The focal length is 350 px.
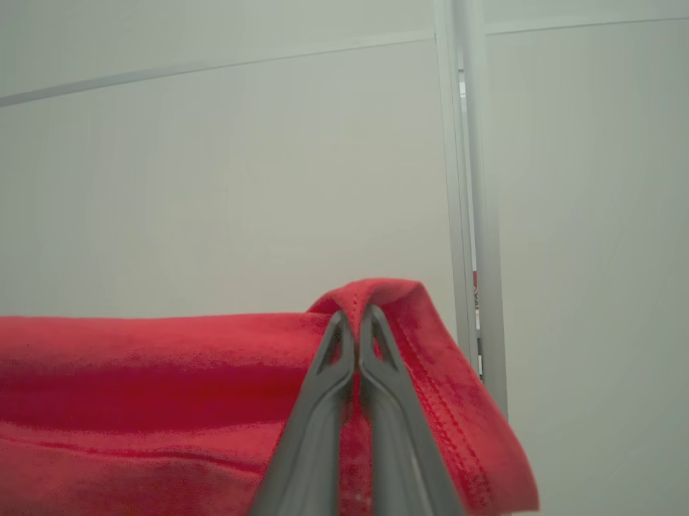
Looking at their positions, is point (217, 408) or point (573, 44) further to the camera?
point (573, 44)

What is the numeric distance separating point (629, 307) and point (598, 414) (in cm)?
14.4

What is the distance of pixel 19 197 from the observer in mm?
544

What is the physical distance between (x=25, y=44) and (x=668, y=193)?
3.007 feet

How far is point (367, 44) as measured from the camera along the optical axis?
0.475 m

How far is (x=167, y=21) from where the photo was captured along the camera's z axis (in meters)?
0.509

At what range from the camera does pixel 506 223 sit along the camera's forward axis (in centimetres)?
44.8

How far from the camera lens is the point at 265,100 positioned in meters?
0.486

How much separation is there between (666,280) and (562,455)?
0.853 feet

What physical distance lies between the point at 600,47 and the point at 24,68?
0.796 metres

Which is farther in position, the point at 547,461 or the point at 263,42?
the point at 263,42

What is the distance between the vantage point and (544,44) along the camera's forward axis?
1.447 feet

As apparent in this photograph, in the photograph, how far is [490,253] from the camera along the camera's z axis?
1.473 ft

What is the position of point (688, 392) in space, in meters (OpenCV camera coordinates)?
(0.447, 0.173, 0.422)

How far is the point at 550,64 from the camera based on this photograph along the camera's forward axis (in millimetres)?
440

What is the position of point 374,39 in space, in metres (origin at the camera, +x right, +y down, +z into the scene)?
(0.038, -0.281, 0.474)
